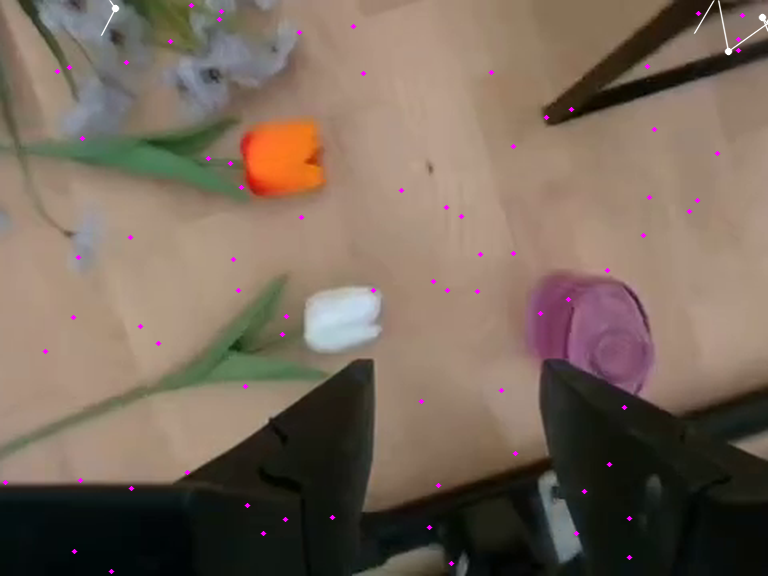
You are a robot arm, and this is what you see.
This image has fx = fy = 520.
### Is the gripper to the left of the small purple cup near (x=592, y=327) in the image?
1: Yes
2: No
1: Yes

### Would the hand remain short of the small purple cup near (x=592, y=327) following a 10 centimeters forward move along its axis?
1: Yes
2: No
1: Yes

